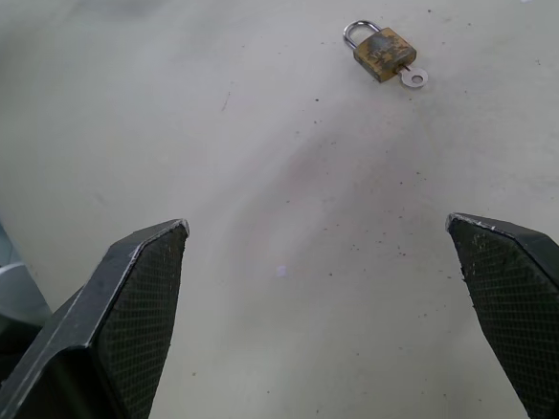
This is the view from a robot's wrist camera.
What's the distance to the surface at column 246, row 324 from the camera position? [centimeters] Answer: 14.8 centimeters
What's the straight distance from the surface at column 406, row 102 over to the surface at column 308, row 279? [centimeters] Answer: 9.6 centimeters
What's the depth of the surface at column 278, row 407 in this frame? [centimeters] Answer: 13.0 centimeters
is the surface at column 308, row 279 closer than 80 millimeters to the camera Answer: no
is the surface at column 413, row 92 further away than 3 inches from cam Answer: yes
